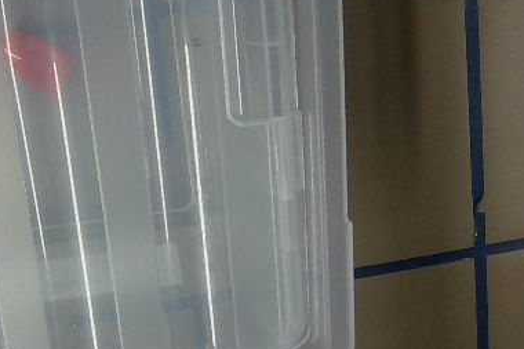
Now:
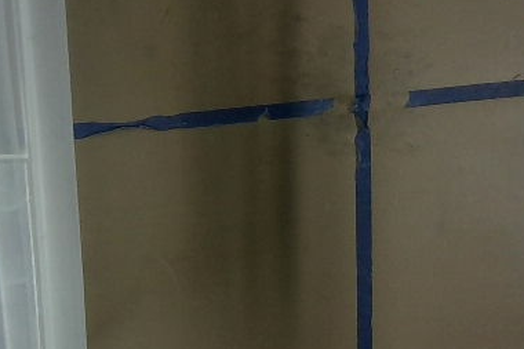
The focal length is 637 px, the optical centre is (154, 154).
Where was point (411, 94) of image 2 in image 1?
out of view
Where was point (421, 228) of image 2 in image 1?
[521, 59]
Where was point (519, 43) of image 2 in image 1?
out of view
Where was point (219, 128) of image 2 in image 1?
out of view
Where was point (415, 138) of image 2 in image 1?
out of view
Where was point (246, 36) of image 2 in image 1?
out of view
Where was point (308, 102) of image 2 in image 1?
out of view
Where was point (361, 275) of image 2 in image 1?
[473, 104]
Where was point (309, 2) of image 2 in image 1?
out of view
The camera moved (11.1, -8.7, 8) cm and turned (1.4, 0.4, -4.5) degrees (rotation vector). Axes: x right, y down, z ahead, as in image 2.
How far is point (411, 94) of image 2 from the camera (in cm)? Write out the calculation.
Match in image 1: out of view, so can't triangulate
Estimated depth ~ 39.2 cm
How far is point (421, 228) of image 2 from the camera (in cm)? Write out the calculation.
Match in image 1: (521, 59)
Lens distortion: small
With the camera's turn undone = (521, 59) rotated by (-1.4, -0.4, 4.5) degrees = (520, 104)
Disparity in y = 104 - 228 = -124 px
Pixels from centre = 104 - 154 = -50 px
Depth = (focal length * move down - pixels from centre * move ahead) / disparity = (637 * (-8.7) - (-50) * 8) / (-124) = (-5541.9 - (-400)) / (-124) = -5141.9 / (-124) = 41.5 cm
